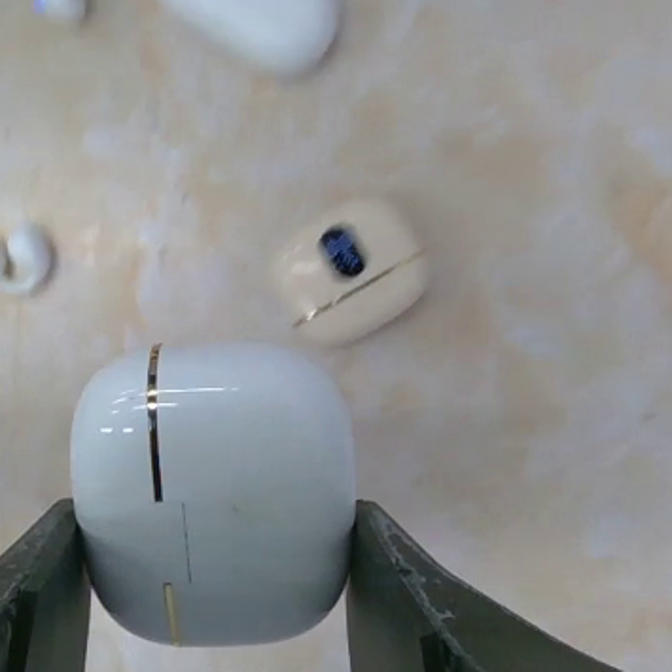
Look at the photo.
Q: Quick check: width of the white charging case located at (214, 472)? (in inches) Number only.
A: 1.7
